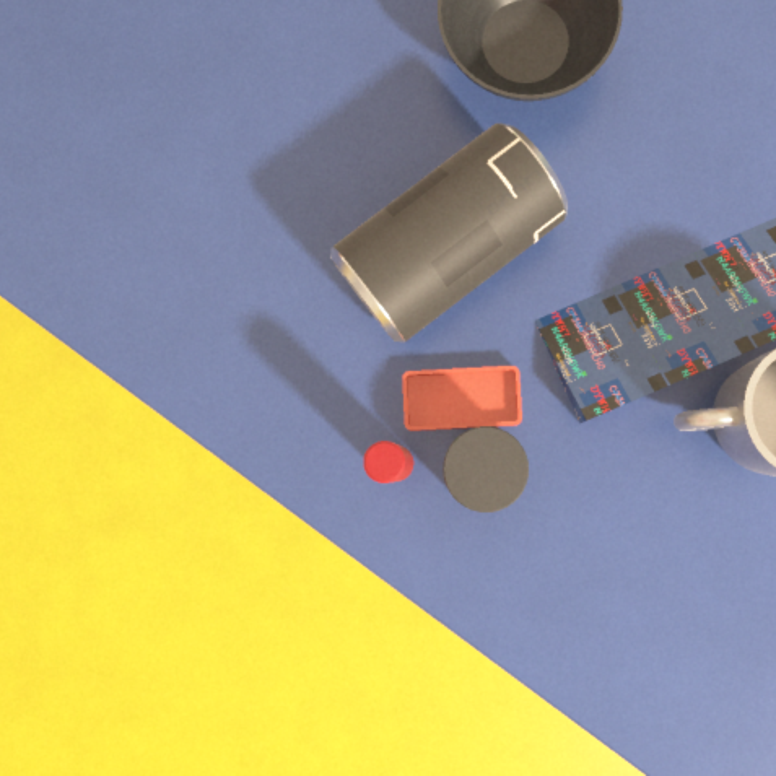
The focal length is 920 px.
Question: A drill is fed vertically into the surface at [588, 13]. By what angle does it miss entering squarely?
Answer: around 52 deg

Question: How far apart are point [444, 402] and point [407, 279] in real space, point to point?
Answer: around 88 mm

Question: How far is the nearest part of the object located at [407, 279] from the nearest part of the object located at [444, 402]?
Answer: around 19 mm

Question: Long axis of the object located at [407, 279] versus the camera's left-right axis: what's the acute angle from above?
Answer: around 37 deg

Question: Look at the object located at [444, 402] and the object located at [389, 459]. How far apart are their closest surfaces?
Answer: around 10 mm

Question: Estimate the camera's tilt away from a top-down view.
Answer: around 7 deg

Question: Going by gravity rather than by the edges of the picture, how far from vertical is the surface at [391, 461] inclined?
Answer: around 90 deg

